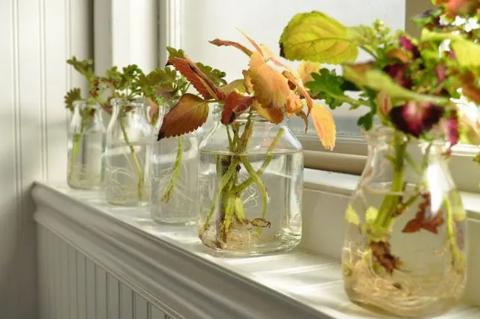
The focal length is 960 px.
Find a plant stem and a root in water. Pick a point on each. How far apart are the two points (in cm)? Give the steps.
Plant stem: at (395, 188), depth ≈ 65.5 cm
Root in water: at (404, 289), depth ≈ 64.9 cm
Difference in the image plane ≈ 6.8 cm
Depth difference = 65.5 - 64.9 = 0.6 cm
Total distance = √(difference in the image plane² + depth difference²) = √(6.8² + 0.6²) = 6.8 cm
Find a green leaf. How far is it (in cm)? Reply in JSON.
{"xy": [386, 85], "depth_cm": 58.0}
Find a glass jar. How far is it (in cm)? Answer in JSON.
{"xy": [404, 229], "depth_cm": 64.3}
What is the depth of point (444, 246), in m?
0.649
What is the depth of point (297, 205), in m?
0.865
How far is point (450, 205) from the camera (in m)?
0.653
